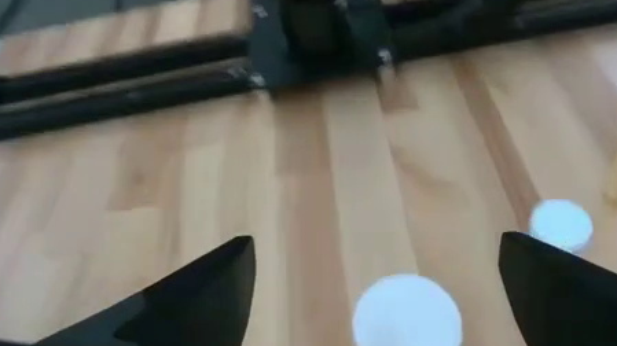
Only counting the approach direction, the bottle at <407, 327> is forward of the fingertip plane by 5 centimetres.
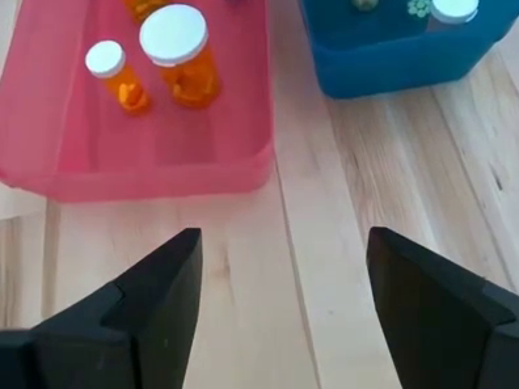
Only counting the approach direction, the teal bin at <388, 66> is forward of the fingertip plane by 19 centimetres.
